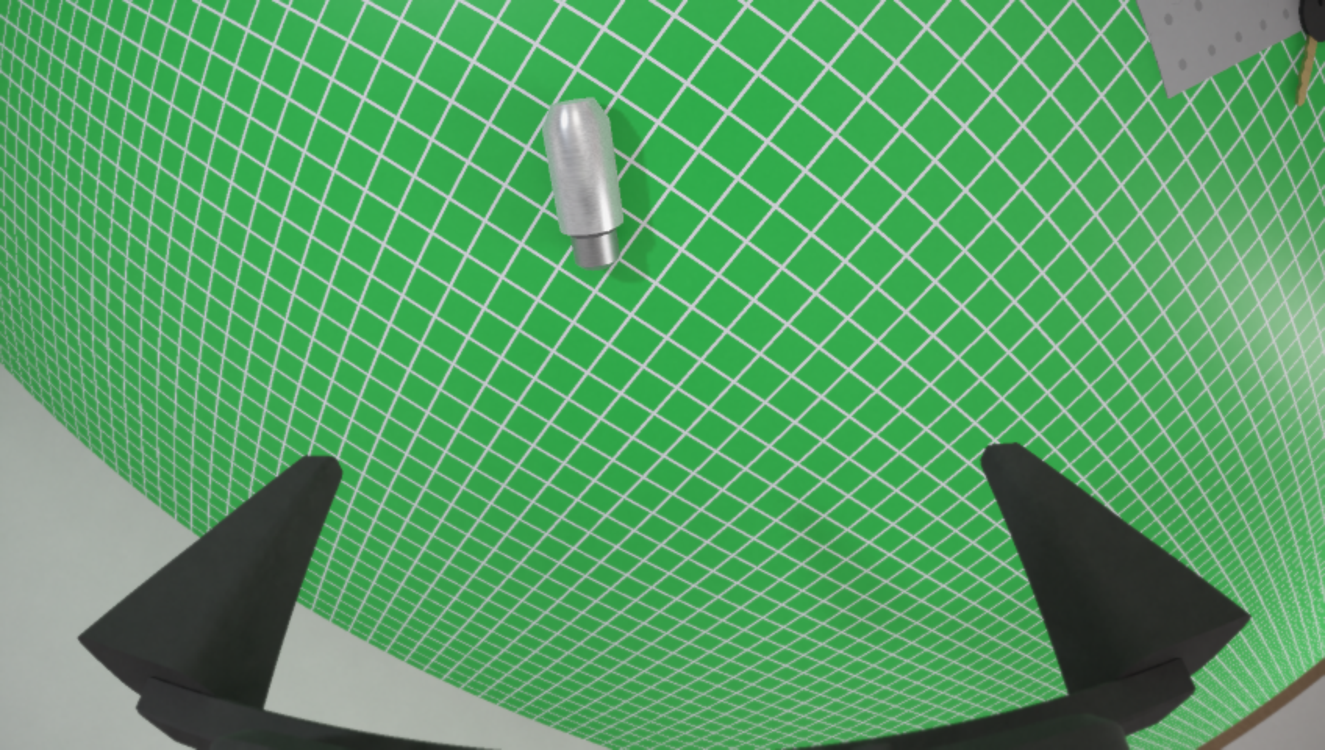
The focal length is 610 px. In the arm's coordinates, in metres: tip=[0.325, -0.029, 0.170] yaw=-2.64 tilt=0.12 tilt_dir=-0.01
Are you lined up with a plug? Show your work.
Plug: pixel (585, 180)
Spot straight below the gripper: (694, 219)
Offset right in the image ≈ -0.032 m
Offset up in the image ≈ 0.019 m
Image right, in the arm's axes = (cos(yaw), sin(yaw)) = (cos(-2.64), sin(-2.64)) = (-0.877, -0.481)
Image up, in the arm's axes = (-sin(yaw), cos(yaw)) = (0.481, -0.877)
Move = offset right * image right + offset up * image up = -0.032 * (-0.877, -0.481) + 0.019 * (0.481, -0.877) = (0.037, -0.001) m
New position = tip + move = (0.325, -0.029) + (0.037, -0.001) = (0.362, -0.030) m
Distance to move = sqrt(0.037^2 + (-0.001)^2) = 0.037 m
Lined up (within 0.02 m)? 0.037 >= 0.02, so no
